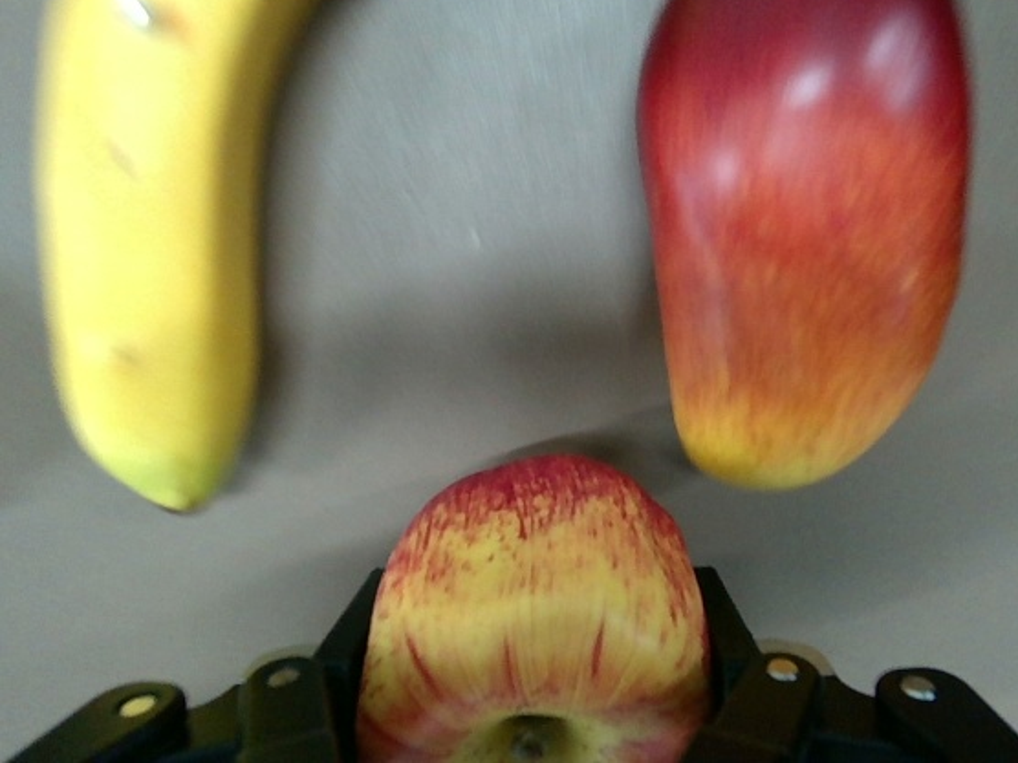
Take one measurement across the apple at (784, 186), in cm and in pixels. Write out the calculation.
Physical span ≈ 5.9 cm
Edges: (645, 186), (965, 186)
Span in pixels = 965 - 645 = 320 px
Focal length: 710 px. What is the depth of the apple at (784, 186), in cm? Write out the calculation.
Depth = focal length * physical span / span in pixels = 710 * 5.9 / 320 = 13.1 cm
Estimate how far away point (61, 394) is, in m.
0.18
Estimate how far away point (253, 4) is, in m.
0.14
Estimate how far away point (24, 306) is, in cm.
17.3
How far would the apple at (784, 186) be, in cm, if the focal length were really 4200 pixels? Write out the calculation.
Depth = focal length * physical span / span in pixels = 4200 * 5.9 / 320 = 77.4 cm
